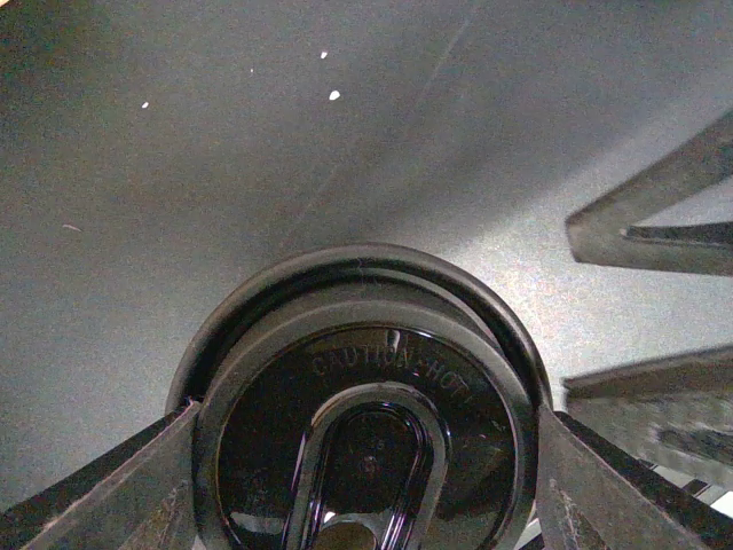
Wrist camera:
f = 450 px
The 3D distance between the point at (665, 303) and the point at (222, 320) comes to 221 millimeters.
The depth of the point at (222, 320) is 106 millimeters.
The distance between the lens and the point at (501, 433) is 92 millimeters.
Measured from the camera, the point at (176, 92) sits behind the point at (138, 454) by 118 millimeters.
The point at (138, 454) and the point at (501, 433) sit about 68 millimeters from each other.
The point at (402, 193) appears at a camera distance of 206 millimeters.
